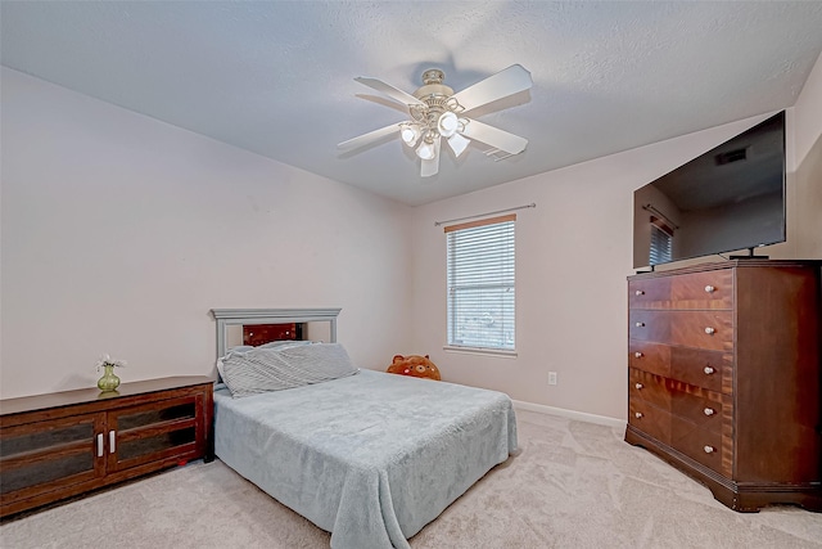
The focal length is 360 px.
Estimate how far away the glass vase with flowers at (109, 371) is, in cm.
221.5
